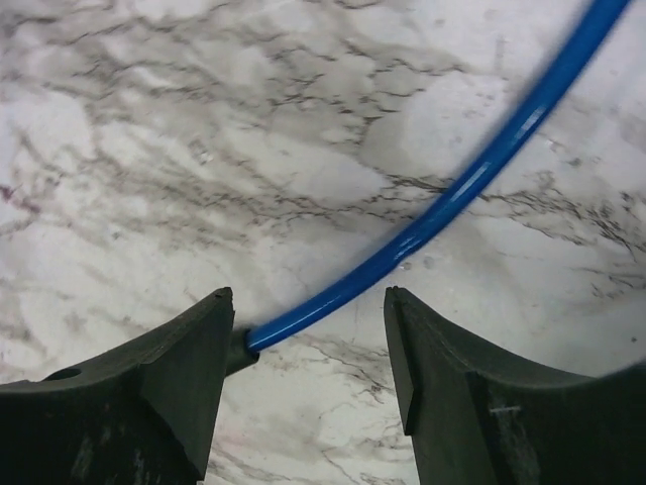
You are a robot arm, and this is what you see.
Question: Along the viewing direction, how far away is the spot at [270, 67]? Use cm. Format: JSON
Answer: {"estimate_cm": 16.6}

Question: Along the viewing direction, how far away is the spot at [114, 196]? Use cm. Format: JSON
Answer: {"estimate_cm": 20.1}

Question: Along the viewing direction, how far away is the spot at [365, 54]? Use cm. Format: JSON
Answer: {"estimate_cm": 15.9}

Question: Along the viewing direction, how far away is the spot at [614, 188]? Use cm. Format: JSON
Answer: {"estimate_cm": 16.8}

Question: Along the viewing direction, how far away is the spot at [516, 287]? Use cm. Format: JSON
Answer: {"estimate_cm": 19.2}

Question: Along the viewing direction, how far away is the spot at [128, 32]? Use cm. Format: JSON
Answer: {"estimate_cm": 16.7}

